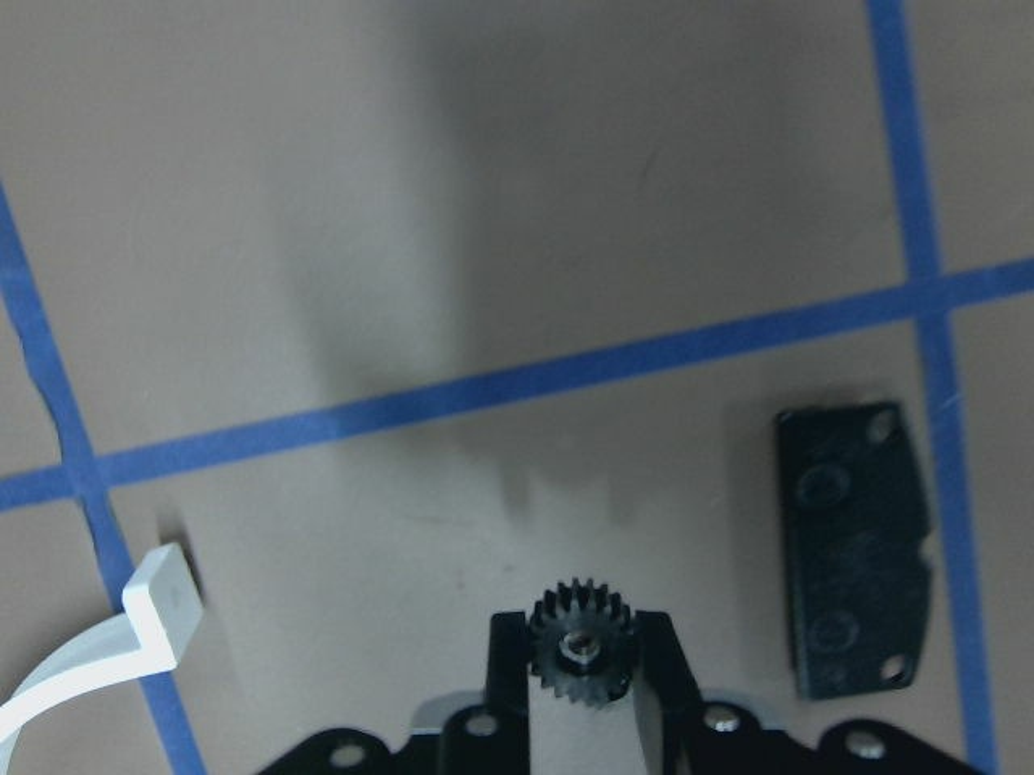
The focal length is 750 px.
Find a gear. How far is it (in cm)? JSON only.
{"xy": [584, 630], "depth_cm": 14.4}
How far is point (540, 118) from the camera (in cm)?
19.6
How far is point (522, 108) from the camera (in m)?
0.195
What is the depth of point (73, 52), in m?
0.188
